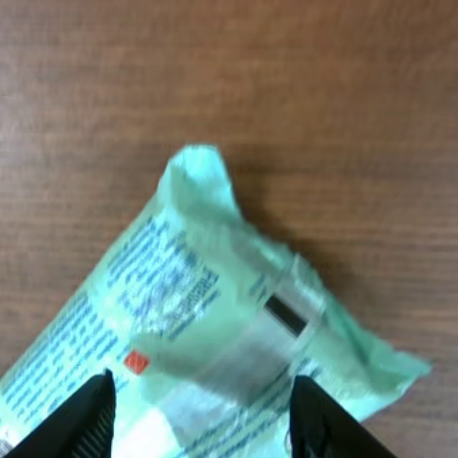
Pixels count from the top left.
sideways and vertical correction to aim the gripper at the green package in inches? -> right: 0.0, then up: 0.5
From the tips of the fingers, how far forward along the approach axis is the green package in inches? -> 0.4
